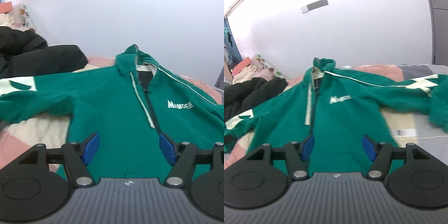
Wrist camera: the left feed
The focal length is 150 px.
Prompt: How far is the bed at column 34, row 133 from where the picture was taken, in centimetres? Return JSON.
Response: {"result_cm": 34.3}

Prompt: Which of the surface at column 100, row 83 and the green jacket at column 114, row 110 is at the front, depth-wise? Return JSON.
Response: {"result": "green jacket at column 114, row 110"}

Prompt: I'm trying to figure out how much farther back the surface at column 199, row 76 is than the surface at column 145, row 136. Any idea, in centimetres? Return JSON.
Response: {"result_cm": 125.7}

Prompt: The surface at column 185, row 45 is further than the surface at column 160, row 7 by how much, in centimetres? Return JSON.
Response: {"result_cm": 22.1}

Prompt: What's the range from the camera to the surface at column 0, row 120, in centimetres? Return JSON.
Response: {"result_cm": 33.8}

